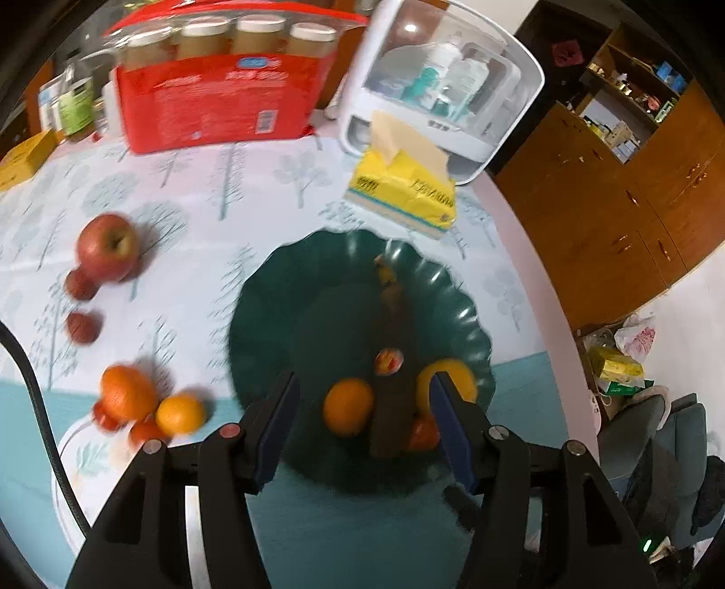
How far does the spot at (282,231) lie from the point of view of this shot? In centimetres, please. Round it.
I'd estimate 28 centimetres.
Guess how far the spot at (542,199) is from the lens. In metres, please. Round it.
Its depth is about 1.48 metres.
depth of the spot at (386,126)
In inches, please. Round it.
Maybe 11 inches.
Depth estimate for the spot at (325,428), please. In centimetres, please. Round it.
Roughly 19 centimetres.
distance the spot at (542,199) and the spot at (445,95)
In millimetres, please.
roughly 1673 millimetres
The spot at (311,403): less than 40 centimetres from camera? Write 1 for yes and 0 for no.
1
